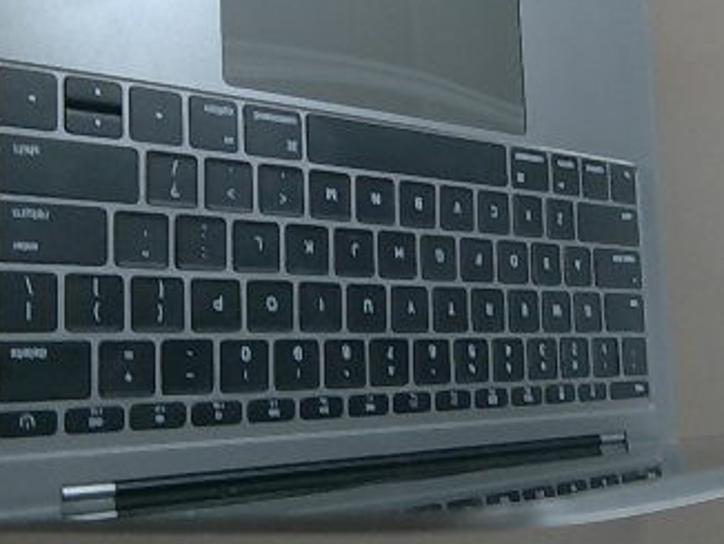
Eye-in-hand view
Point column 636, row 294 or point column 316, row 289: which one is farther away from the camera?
Point column 636, row 294.
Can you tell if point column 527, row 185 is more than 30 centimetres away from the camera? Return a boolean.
True
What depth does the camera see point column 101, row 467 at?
29.2 centimetres.
